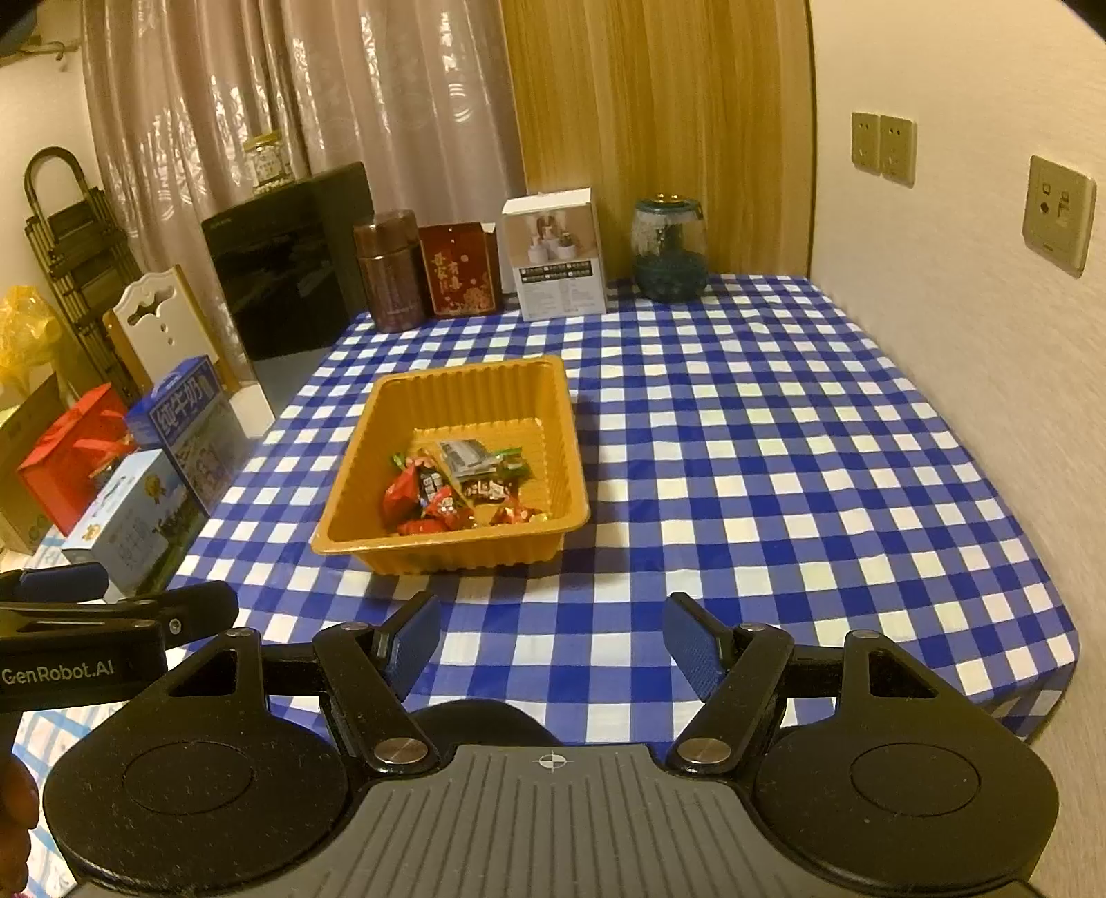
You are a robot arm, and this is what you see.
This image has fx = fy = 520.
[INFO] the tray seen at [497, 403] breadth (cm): 21.2
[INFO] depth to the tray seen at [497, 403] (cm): 57.7
